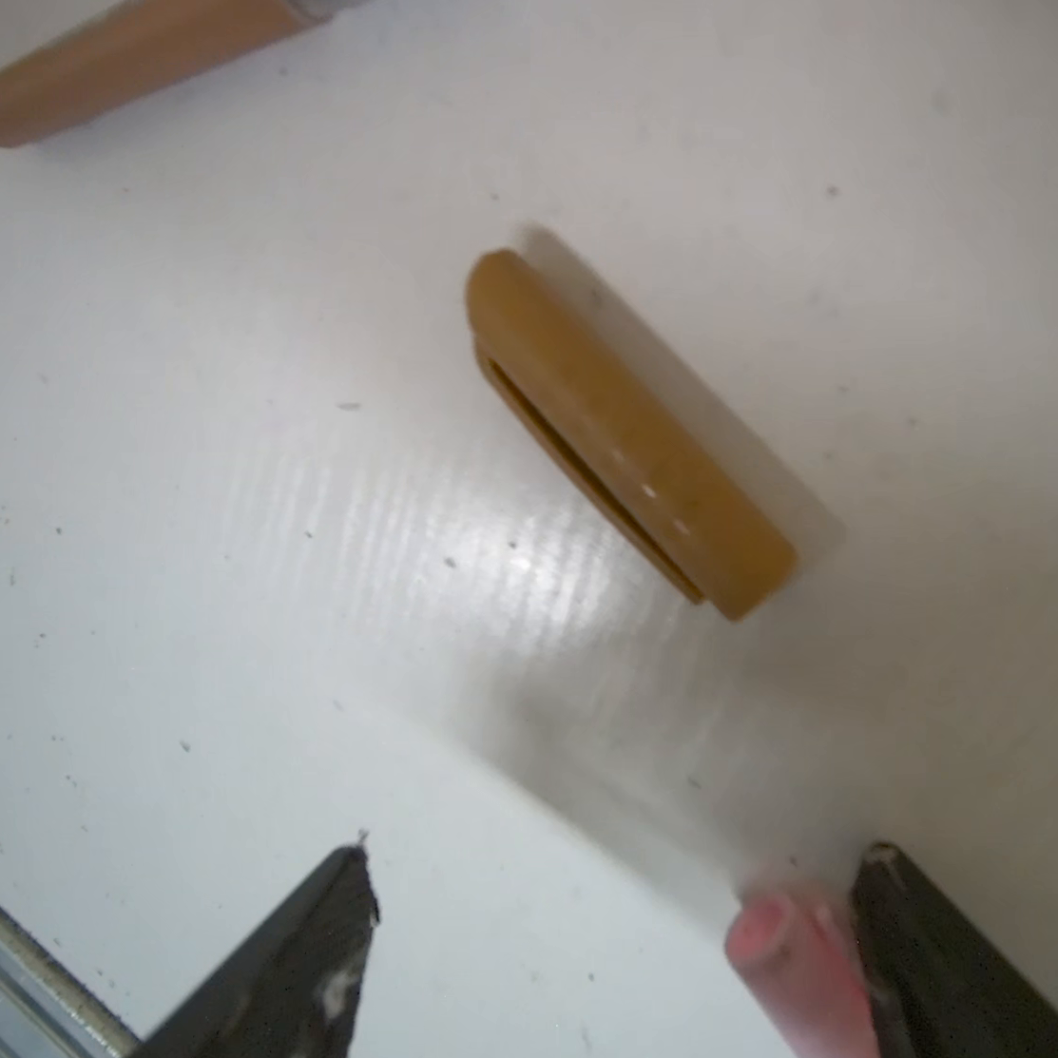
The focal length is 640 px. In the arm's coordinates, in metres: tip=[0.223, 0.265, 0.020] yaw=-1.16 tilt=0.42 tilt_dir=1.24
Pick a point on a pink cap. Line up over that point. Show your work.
Pink cap: at (789, 962)
Spot straight below the gripper: (638, 823)
Gap right in the picture ≈ 0.026 m
Gap up in the picture ≈ -0.010 m
Picture right, in the arm's axes = (cos(yaw), sin(yaw)) = (cos(-1.16), sin(-1.16)) = (0.399, -0.917)
Picture up, in the arm's axes = (-sin(yaw), cos(yaw)) = (0.917, 0.399)
Move = gap right × picture right + gap up × picture up = 0.026 × (0.399, -0.917) + (-0.010) × (0.917, 0.399) = (0.001, -0.028) m
Goal = tip + move = (0.223, 0.265) + (0.001, -0.028) = (0.224, 0.237) m
Length of the move = √(0.001² + (-0.028)²) = 0.028 m
Lined up to begin with (within 0.02 m)? 0.028 ≥ 0.02, so no
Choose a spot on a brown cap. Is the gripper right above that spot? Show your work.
Brown cap: at (627, 430)
Spot straight below the gripper: (638, 823)
Gap right in the picture ≈ 0.001 m
Gap up in the picture ≈ 0.063 m
Picture right, in the arm's axes = (cos(yaw), sin(yaw)) = (cos(-1.16), sin(-1.16)) = (0.399, -0.917)
Picture up, in the arm's axes = (-sin(yaw), cos(yaw)) = (0.917, 0.399)
Move = gap right × picture right + gap up × picture up = 0.001 × (0.399, -0.917) + 0.063 × (0.917, 0.399) = (0.058, 0.024) m
Goal = tip + move = (0.223, 0.265) + (0.058, 0.024) = (0.281, 0.289) m
Length of the move = √(0.058² + 0.024²) = 0.063 m
Lined up (within 0.02 m)? 0.063 ≥ 0.02, so no
